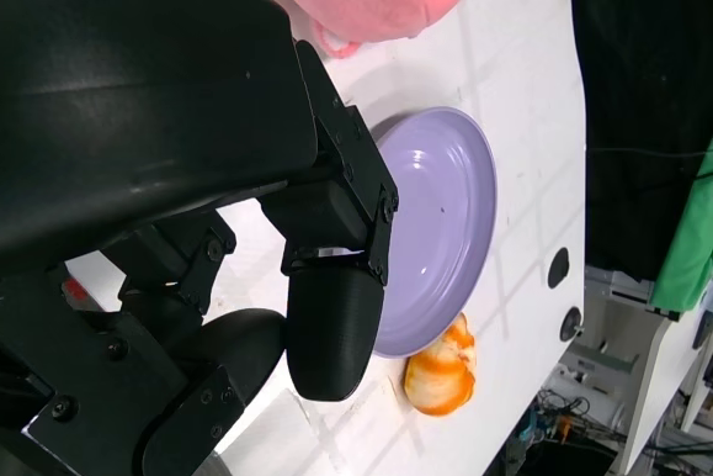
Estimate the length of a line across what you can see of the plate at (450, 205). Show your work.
Physical size ≈ 20.0 cm
Opposite edges: (434, 107), (435, 338)
Size in pixels = √((435 − 434)² + (338 − 107)²) = 231 px
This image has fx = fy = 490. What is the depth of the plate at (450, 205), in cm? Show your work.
Depth = focal length × physical size / size in pixels = 490 × 20.0 / 231 = 42.4 cm
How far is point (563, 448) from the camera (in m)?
2.736
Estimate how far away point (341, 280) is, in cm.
12.6
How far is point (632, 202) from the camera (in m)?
0.880
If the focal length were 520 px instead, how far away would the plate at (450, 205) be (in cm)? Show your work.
Depth = focal length × physical size / size in pixels = 520 × 20.0 / 231 = 45.0 cm
